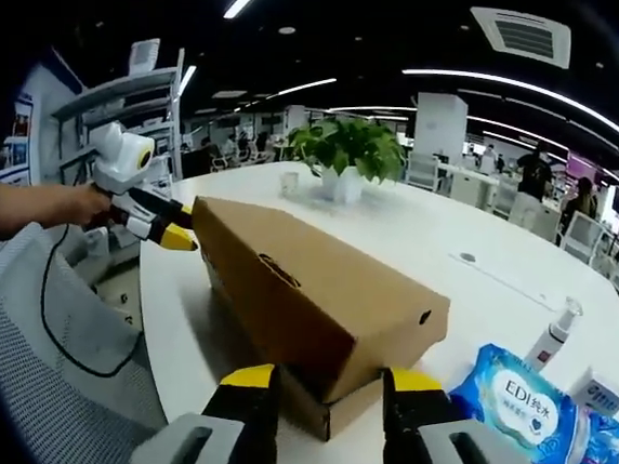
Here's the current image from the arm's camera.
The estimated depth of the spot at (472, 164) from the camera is 3.974 meters.
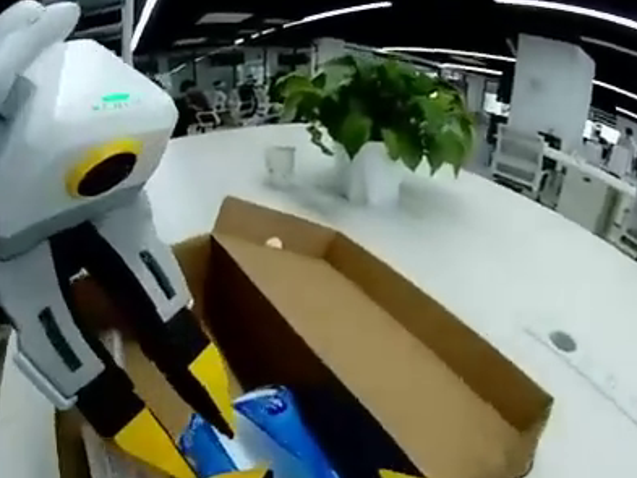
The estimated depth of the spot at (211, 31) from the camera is 5.074 meters.
